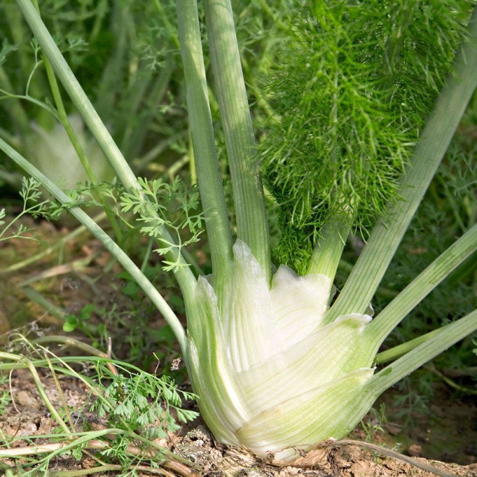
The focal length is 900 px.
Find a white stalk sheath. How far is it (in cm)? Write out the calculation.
Position in the image: (276, 358)
Opposite edges: (234, 246), (323, 439)
Apparent size = √((323 − 234)² + (439 − 246)²) = 213 px
Physical size ≈ 11.5 cm
Depth = focal length × physical size / apparent size = 900 × 11.5 / 213 = 48.6 cm
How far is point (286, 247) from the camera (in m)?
0.503
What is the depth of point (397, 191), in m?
0.488
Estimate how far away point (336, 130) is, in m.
0.459
